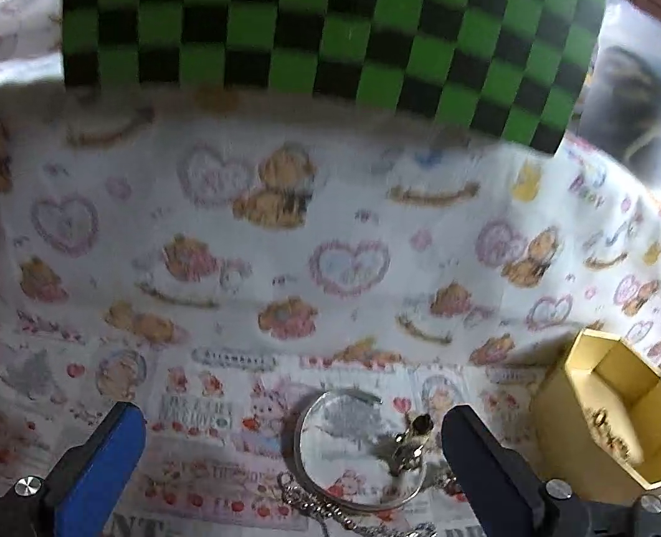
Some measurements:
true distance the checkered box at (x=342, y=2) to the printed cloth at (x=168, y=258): 0.12 m
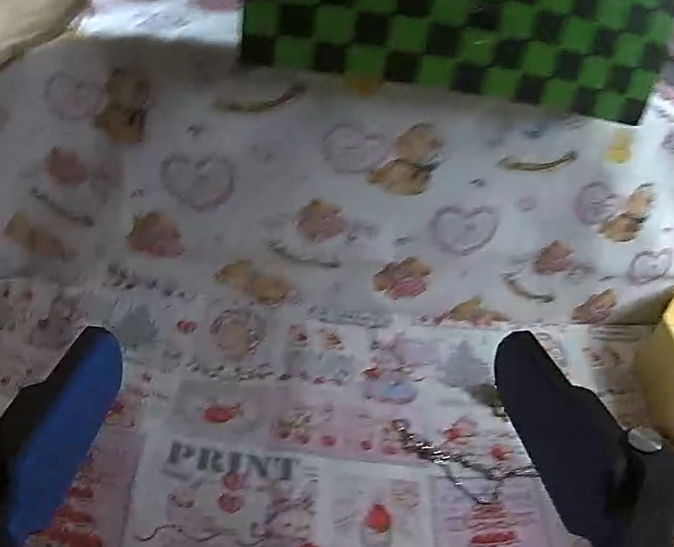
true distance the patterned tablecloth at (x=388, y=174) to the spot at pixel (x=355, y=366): 0.10 m
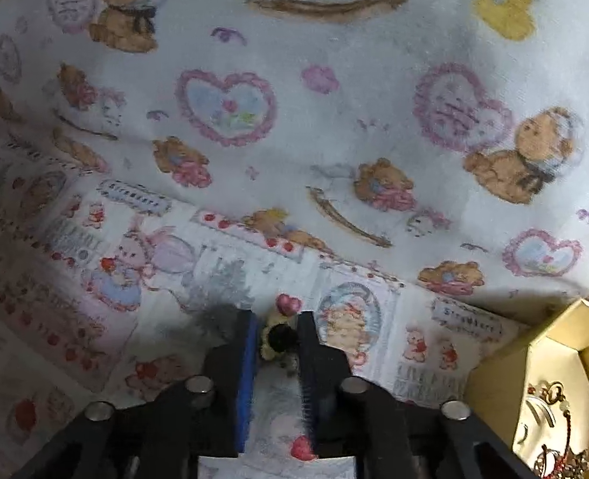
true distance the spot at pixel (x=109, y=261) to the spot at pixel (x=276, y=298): 0.08 m
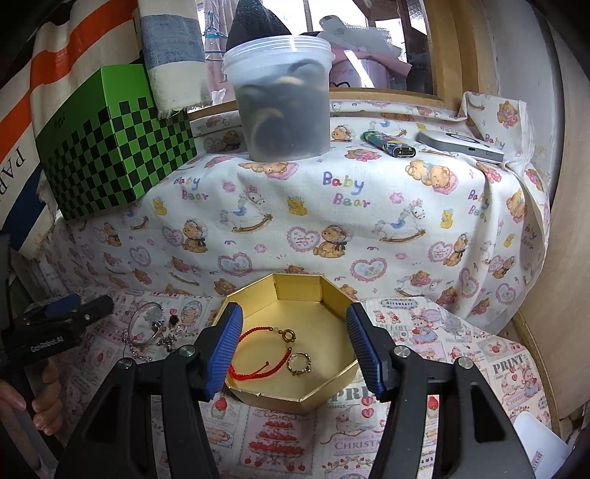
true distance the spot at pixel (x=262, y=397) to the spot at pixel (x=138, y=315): 0.21 m
